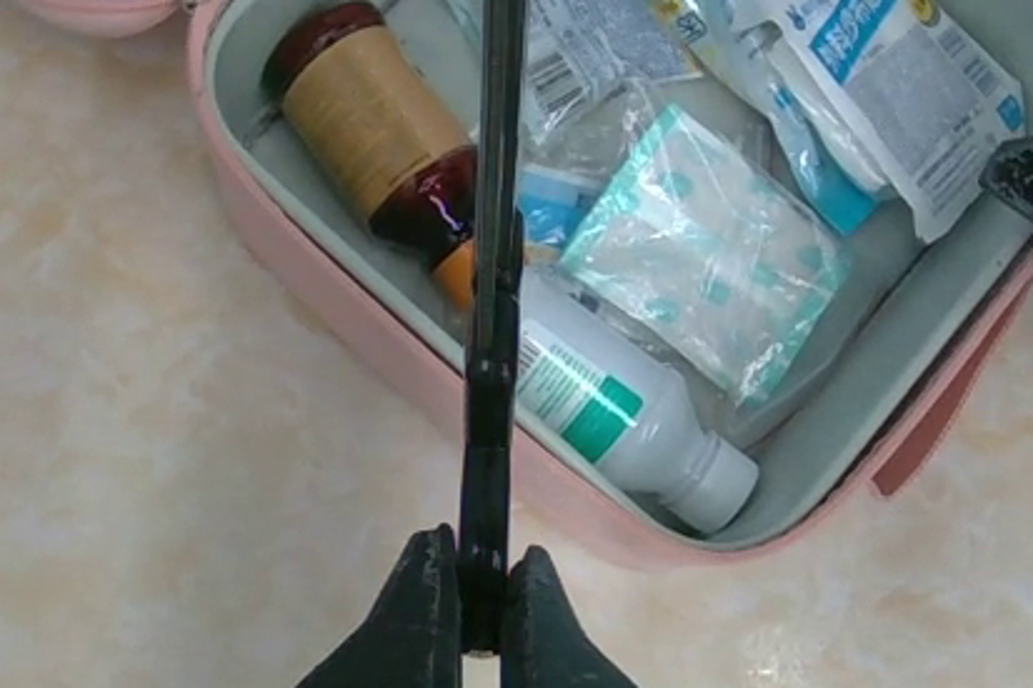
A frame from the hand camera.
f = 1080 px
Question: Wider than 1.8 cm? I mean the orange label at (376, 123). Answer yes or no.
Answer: yes

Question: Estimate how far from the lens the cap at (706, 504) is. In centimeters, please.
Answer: Around 33.8 cm.

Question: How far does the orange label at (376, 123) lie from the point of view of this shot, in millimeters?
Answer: Around 332 mm.

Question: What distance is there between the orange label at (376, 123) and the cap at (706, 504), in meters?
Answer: 0.156 m or so.

